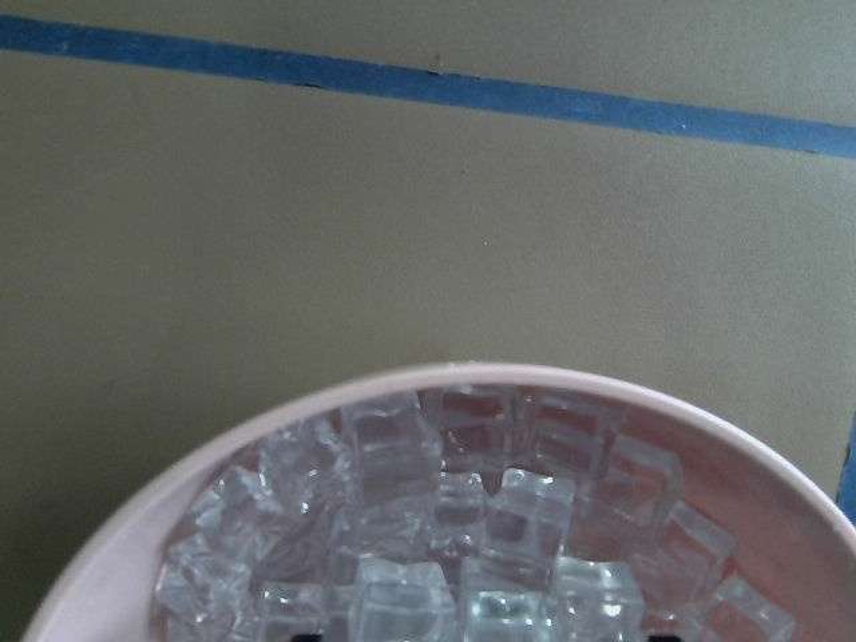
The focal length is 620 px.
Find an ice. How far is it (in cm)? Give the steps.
Position in the image: (595, 594)
Edge pixels: (555, 599), (642, 599)
Span in pixels = 642 − 555 = 87 px
Actual span ≈ 2.4 cm
Distance from the camera = focal length × actual span / span in pixels = 620 × 2.4 / 87 = 17.1 cm
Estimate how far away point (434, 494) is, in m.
0.168
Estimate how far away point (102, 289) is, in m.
0.207
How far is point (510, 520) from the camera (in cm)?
17.0
